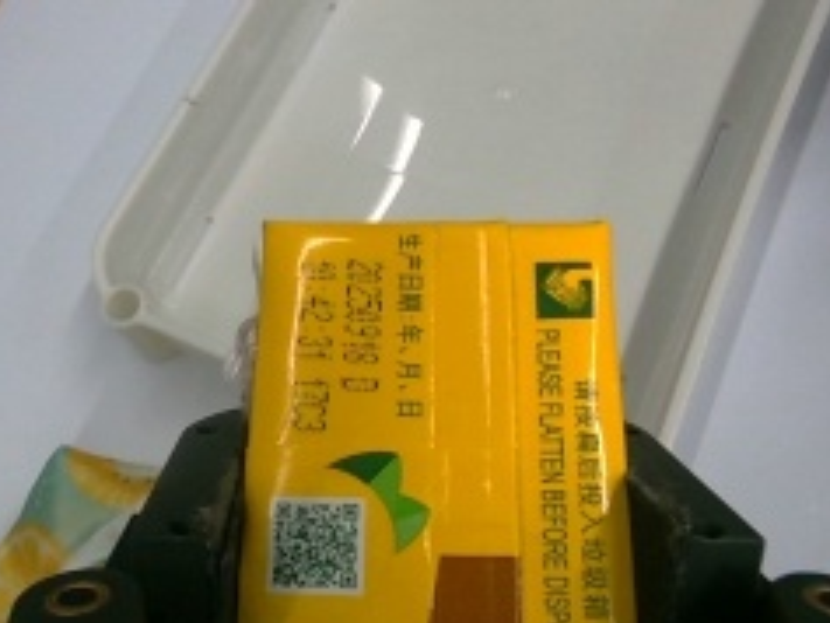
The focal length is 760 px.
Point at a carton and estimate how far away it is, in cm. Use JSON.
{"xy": [436, 526], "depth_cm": 8.3}
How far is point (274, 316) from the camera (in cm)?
9.0
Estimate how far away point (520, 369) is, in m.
0.088
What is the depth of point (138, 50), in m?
0.344
